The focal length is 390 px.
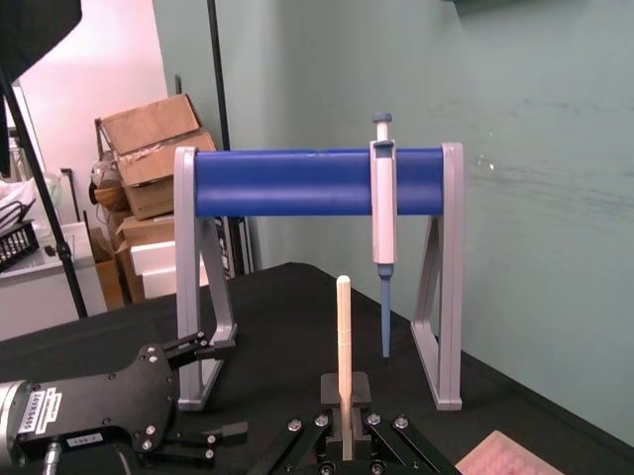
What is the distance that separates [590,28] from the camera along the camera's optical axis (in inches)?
21.59

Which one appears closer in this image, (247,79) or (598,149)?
(598,149)

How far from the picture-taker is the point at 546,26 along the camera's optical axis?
0.592 meters

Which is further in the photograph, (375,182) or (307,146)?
(307,146)

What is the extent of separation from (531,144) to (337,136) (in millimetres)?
542

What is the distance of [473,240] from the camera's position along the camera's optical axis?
2.582 ft

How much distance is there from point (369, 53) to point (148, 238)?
115.5 cm

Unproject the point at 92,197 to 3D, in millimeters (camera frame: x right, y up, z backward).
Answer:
(-1245, 253, -2113)

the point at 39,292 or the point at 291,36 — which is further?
the point at 291,36

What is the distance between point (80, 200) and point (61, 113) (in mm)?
483

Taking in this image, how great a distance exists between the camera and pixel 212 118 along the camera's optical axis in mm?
1861

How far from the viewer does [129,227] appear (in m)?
1.567

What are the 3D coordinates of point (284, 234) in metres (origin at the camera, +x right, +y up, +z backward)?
(-0.137, 0.037, -1.484)

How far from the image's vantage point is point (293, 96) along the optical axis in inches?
47.78

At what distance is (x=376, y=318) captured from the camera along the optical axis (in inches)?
23.80

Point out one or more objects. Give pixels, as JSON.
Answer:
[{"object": "thermometer", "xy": [344, 337]}]

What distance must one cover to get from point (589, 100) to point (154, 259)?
1.499 metres

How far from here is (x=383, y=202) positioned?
372mm
